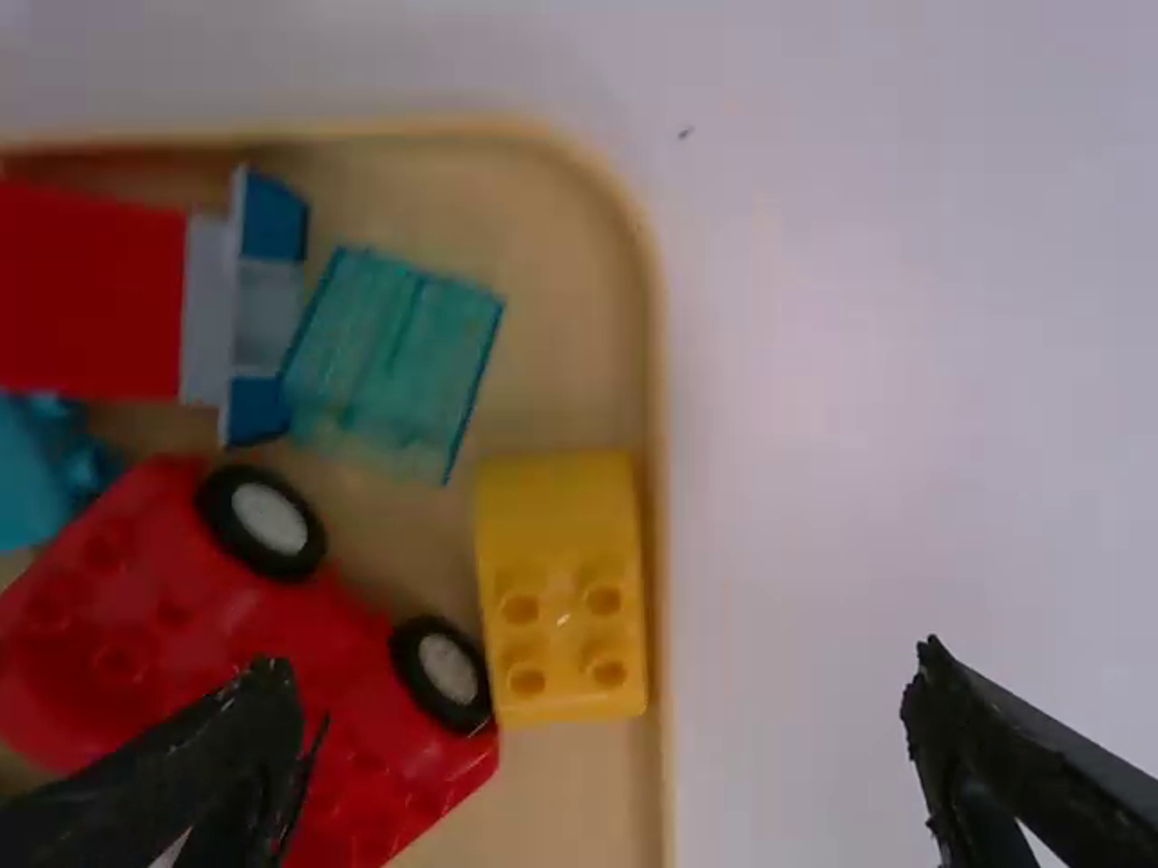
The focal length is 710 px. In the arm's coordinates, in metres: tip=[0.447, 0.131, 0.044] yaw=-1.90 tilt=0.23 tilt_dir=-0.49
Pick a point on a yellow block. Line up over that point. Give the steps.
Yellow block: pixel (563, 586)
Spot straight below the gripper: (588, 562)
Gap right in the image ~ -0.004 m
Gap up in the image ~ -0.006 m
Image right, in the arm's axes = (cos(yaw), sin(yaw)) = (cos(-1.90), sin(-1.90)) = (-0.323, -0.946)
Image up, in the arm's axes = (-sin(yaw), cos(yaw)) = (0.946, -0.323)
Move = gap right * image right + gap up * image up = -0.004 * (-0.323, -0.946) + (-0.006) * (0.946, -0.323) = (-0.004, 0.006) m
Target = tip + move = (0.447, 0.131) + (-0.004, 0.006) = (0.443, 0.137) m
Distance to move = sqrt((-0.004)**2 + 0.006**2) = 0.007 m
Already lined up (within 0.02 m)? 0.007 < 0.02, so yes
